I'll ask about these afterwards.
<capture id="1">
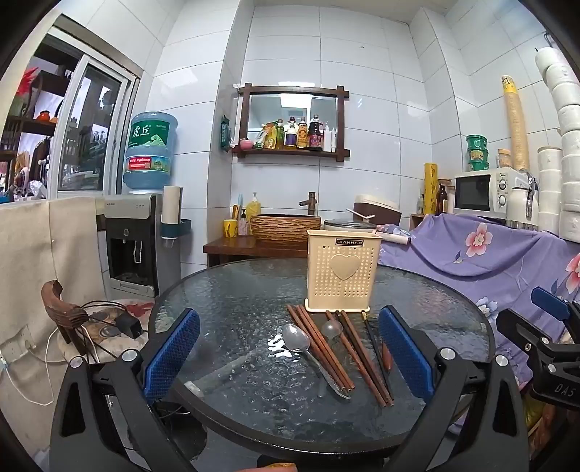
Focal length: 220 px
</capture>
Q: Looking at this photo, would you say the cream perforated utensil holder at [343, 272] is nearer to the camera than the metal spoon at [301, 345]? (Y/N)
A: N.
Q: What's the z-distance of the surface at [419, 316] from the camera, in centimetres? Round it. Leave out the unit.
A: 40
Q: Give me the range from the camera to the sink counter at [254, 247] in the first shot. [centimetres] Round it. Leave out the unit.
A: 106
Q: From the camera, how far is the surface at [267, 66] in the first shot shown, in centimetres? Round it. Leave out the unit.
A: 128
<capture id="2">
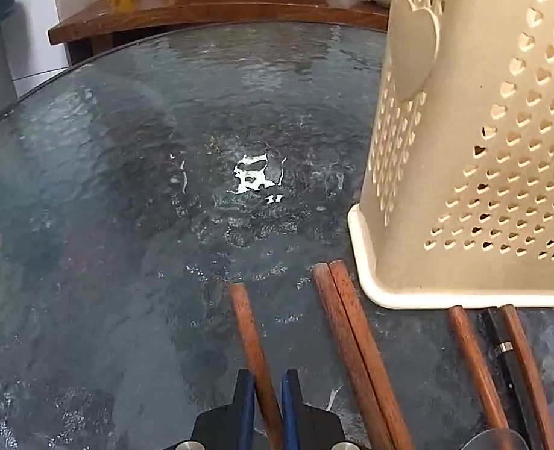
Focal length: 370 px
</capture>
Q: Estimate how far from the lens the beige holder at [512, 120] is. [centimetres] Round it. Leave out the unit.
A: 8
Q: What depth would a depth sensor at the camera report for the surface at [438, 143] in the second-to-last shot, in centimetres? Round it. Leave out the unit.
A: 125
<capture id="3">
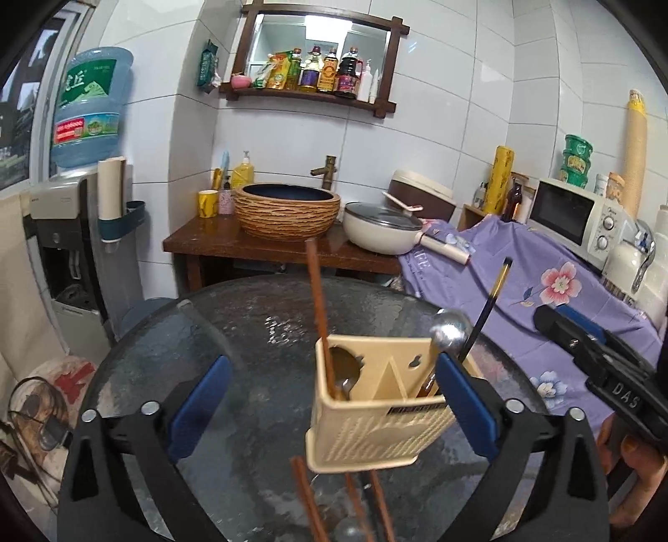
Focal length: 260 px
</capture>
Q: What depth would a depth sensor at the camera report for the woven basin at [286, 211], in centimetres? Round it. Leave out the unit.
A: 73
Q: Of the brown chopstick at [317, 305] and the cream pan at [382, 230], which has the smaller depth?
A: brown chopstick
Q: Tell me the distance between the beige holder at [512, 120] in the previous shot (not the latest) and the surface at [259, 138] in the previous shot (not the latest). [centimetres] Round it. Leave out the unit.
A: 18
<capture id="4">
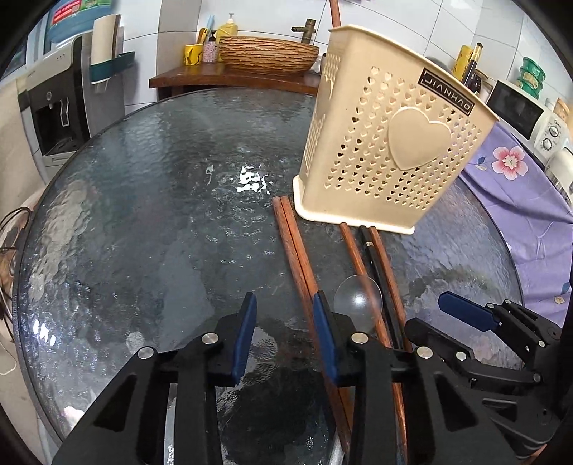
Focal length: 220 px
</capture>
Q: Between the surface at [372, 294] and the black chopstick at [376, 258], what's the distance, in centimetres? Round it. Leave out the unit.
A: 4
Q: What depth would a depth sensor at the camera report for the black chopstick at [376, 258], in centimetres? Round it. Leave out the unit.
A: 17
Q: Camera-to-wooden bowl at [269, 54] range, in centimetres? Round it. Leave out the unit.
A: 51
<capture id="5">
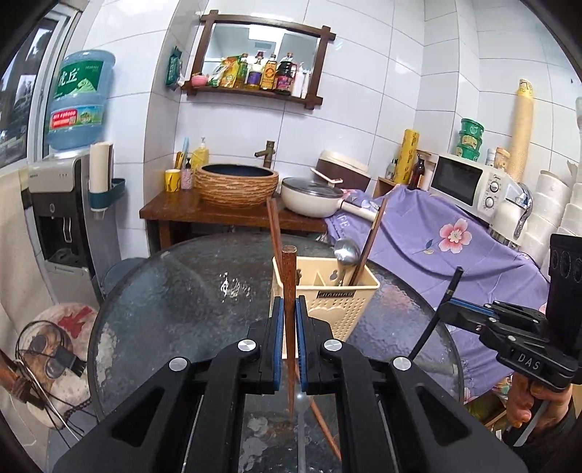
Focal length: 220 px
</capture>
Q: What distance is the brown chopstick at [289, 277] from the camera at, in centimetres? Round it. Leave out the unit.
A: 11
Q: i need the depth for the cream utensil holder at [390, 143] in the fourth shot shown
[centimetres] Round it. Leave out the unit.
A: 13
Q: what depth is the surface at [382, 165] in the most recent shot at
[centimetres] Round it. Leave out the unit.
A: 133
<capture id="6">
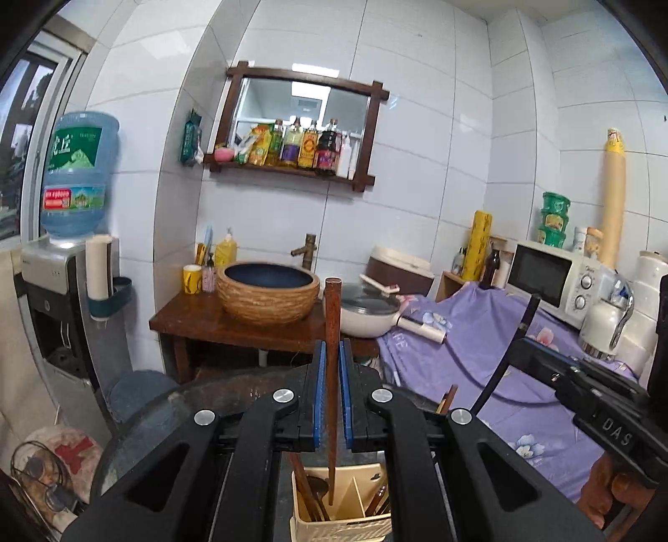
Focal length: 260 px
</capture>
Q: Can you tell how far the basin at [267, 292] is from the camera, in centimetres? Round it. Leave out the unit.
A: 76
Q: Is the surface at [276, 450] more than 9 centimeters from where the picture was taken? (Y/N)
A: N.
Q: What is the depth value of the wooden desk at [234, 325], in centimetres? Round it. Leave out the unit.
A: 80
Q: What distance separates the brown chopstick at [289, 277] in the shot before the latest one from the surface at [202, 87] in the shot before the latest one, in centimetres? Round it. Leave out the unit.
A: 120
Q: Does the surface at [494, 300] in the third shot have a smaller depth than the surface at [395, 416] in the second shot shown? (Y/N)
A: N.
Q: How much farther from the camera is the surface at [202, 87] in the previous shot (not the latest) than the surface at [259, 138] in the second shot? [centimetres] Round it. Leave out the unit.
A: 63
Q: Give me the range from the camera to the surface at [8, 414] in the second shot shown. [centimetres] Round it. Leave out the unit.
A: 10
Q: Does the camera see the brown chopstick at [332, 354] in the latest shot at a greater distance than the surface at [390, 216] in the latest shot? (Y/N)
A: N.
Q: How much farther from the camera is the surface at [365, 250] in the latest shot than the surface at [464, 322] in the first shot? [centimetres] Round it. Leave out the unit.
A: 88
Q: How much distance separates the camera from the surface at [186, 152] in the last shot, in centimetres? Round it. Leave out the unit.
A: 71
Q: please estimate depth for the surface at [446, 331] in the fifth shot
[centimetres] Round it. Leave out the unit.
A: 43
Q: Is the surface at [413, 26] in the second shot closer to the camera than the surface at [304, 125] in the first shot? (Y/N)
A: Y.
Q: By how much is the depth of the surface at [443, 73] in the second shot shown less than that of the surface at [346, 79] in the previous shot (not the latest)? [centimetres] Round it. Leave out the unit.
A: 95
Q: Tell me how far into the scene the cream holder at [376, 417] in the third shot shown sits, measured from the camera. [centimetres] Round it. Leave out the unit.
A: 17
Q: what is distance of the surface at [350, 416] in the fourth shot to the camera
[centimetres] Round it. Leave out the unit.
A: 9
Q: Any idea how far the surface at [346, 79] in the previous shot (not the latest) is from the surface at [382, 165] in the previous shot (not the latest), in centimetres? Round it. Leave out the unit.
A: 61
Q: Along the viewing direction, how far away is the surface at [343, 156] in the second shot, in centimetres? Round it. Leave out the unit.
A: 23
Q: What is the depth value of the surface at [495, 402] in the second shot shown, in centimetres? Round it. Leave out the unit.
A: 11
